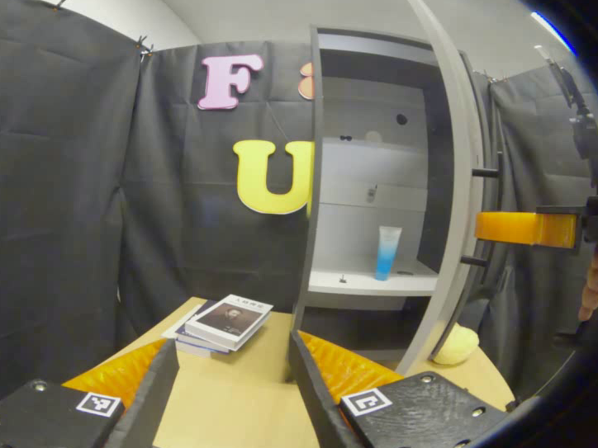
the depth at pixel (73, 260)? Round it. 31 in, roughly.
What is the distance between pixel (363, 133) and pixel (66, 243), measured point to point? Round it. About 49 in.
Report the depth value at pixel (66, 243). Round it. Estimated at 30 in.
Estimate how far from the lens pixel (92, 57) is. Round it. Estimated at 29 in.
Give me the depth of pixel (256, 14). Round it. The depth is 77 in.
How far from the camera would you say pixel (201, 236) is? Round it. Estimated at 45 in.
